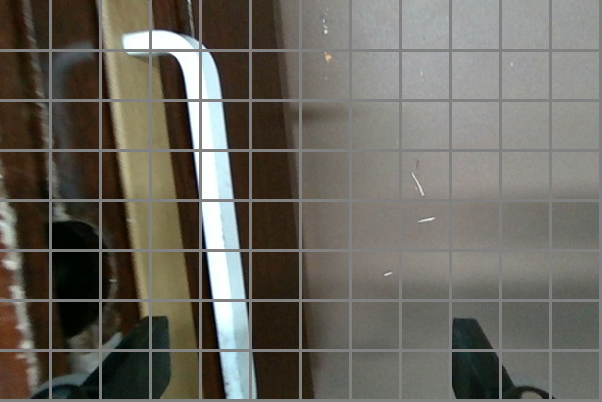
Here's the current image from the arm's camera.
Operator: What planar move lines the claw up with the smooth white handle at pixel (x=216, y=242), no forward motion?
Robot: 3.6 centimetres to the left, 2.6 centimetres up
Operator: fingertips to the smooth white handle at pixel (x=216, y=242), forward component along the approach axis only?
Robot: Around 1.6 centimetres
